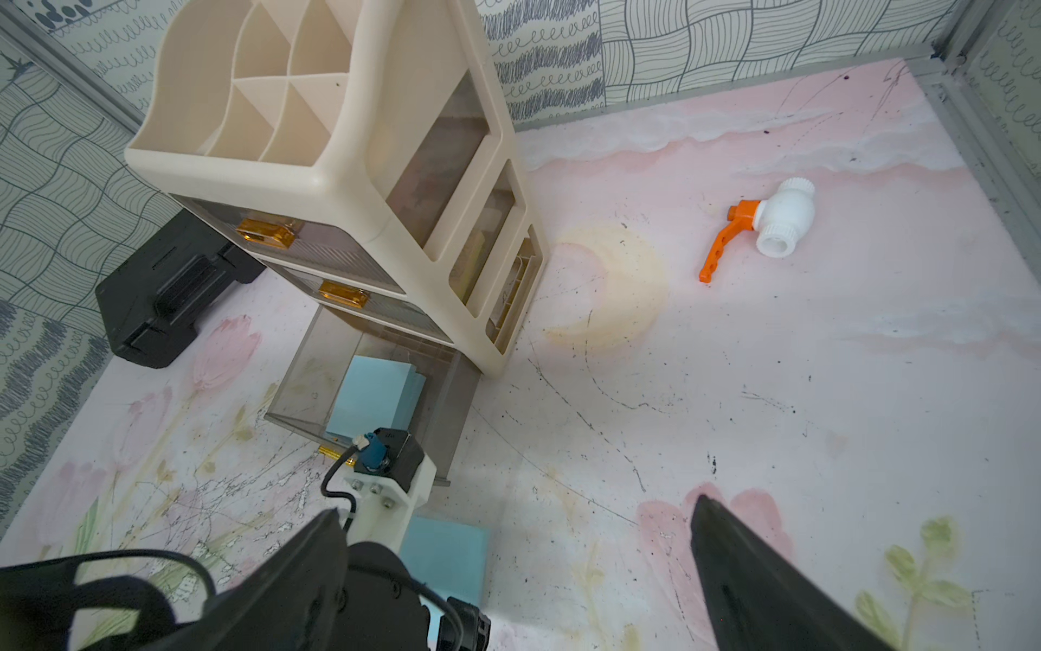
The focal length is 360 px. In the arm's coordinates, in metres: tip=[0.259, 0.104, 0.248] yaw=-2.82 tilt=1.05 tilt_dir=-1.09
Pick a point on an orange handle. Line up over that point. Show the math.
Orange handle: at (744, 215)
Spot straight below the gripper: (595, 553)
Error right in the image: about 0.174 m
Error up in the image: about 0.260 m
Image right, in the arm's axes = (cos(yaw), sin(yaw)) = (cos(-2.82), sin(-2.82)) = (-0.949, -0.316)
Image up, in the arm's axes = (-sin(yaw), cos(yaw)) = (0.316, -0.949)
Move = error right * image right + error up * image up = 0.174 * (-0.949, -0.316) + 0.260 * (0.316, -0.949) = (-0.083, -0.302) m
Target = tip + move = (0.259, 0.104) + (-0.083, -0.302) = (0.176, -0.198) m
Distance to move = sqrt((-0.083)^2 + (-0.302)^2) = 0.313 m
Lined up before the move (within 0.02 m)? 0.313 >= 0.02, so no
